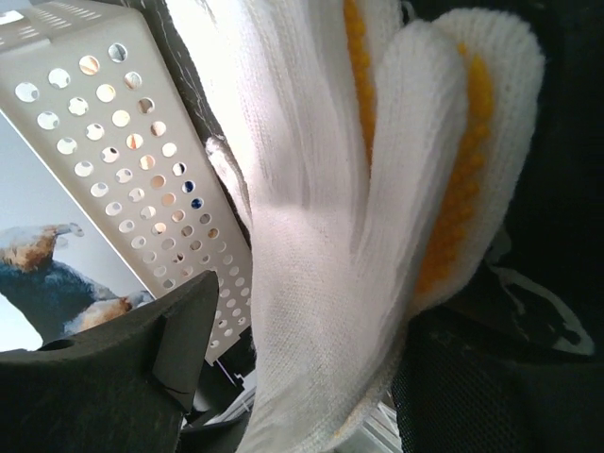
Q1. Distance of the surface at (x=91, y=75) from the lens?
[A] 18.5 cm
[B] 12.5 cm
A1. A

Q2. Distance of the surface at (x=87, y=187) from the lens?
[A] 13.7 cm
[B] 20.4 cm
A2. B

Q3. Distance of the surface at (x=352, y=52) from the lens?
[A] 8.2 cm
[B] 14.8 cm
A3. A

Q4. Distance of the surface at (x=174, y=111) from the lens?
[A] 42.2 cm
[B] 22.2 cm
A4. B

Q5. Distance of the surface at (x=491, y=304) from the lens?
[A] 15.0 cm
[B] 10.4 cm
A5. B

